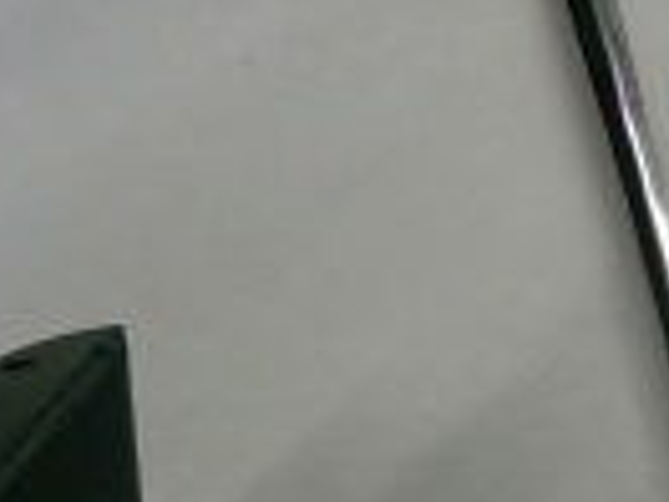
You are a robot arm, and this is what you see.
Query: Guess how far point <27, 235> is from the lens. Use mm. A rough figure will do. Don't use digits.
Result: one hundred forty-six millimetres
Query: Distance of point <544, 114> from camera < 350 millimetres? (Y/N)
Result: Y
Query: Point <610, 392> — depth? Use mm. A rough figure will do. Don't use digits.
Result: one hundred forty-one millimetres
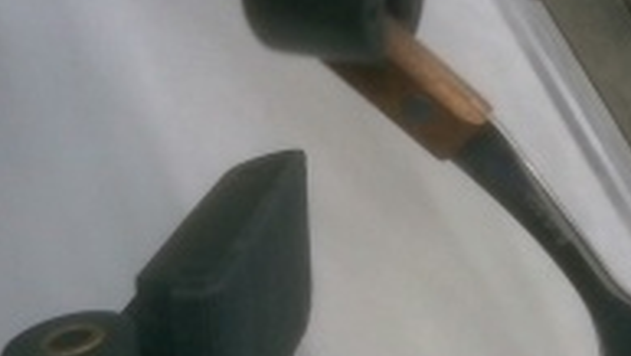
Query: Guess how far the wooden handle seen at <420, 93> is from the lens. Use mm. A rough figure will do. Don't use digits.
Result: one hundred twenty-two millimetres
Query: Distance of point <514, 60> from camera < 130 millimetres? (Y/N)
Result: N
Query: Point <629, 168> — depth? Use mm. A rough figure will do. Don't use digits.
Result: two hundred fifty-six millimetres
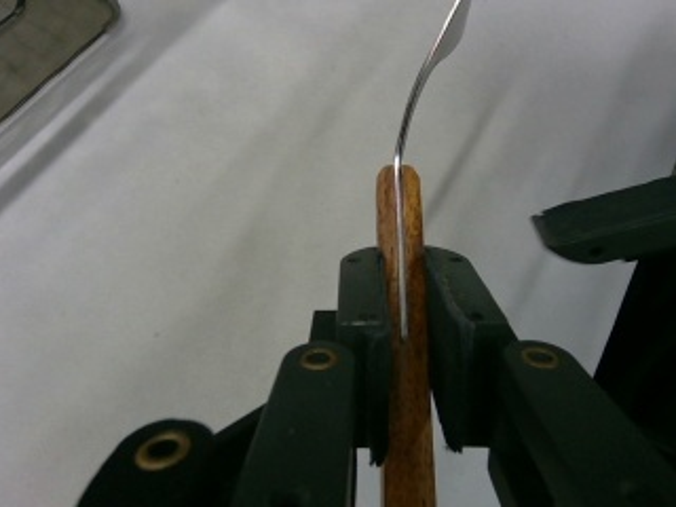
Query: Guess how far point <641, 104> is from the lens. Use mm. A rough figure will do. Don't use digits.
Result: two hundred twelve millimetres
Query: Distance of point <474, 96> from camera < 100 millimetres? (Y/N)
Result: N
Query: The wooden handle seen at <406, 349> — depth? Use mm. A rough figure will do. Don't use digits.
Result: eighty millimetres
